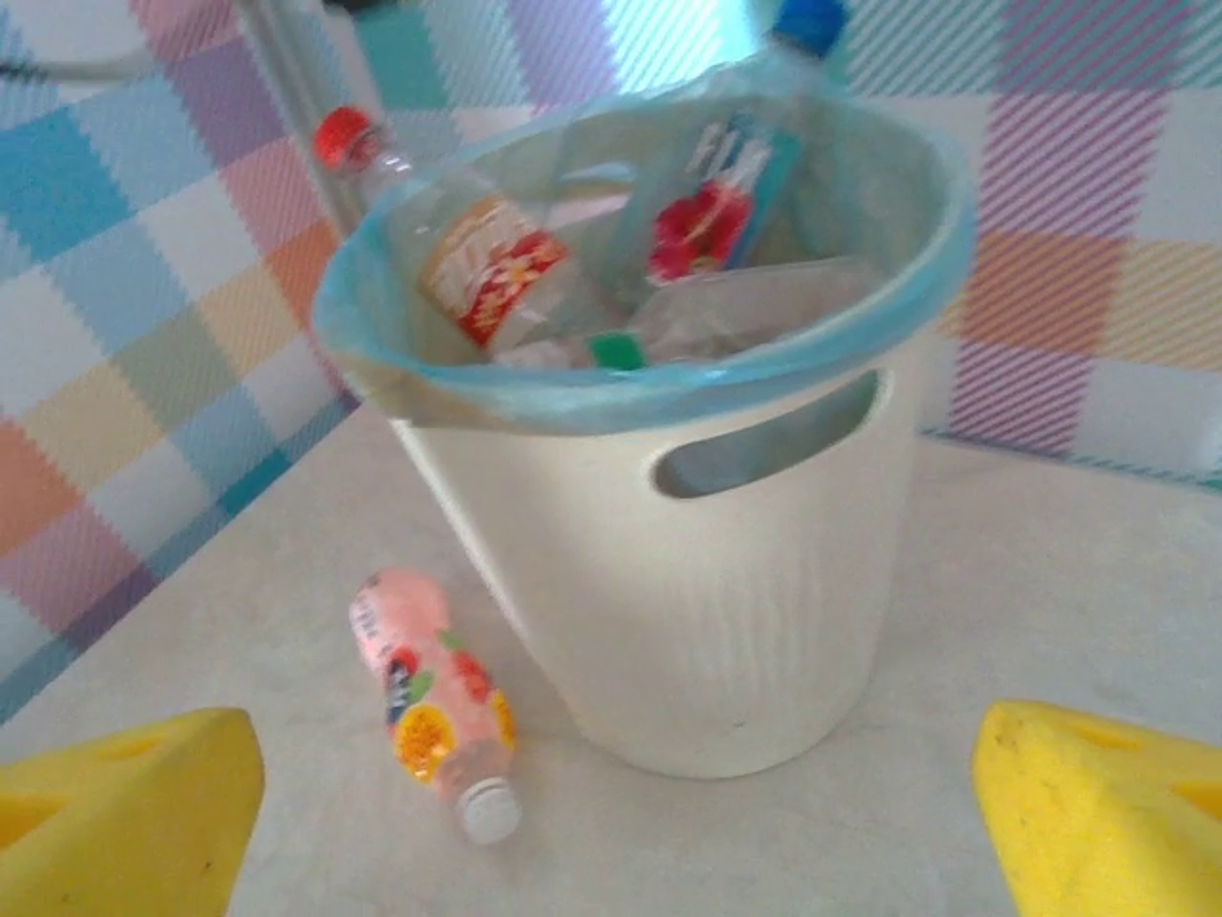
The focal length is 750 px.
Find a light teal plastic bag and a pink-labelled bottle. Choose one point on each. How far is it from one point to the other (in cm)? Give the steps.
Light teal plastic bag: pixel (881, 191), depth ~ 34.1 cm
Pink-labelled bottle: pixel (447, 715), depth ~ 42.0 cm
Gap across the image ~ 34.1 cm
Depth gap = 42.0 - 34.1 = 7.9 cm
Total distance = sqrt(gap across the image**2 + depth gap**2) = sqrt(34.1**2 + 7.9**2) = 35.0 cm
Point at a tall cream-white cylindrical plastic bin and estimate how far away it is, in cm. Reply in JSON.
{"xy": [701, 629], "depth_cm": 30.7}
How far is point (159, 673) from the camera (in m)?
0.575
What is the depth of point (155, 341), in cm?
66.6
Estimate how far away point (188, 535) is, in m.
0.735
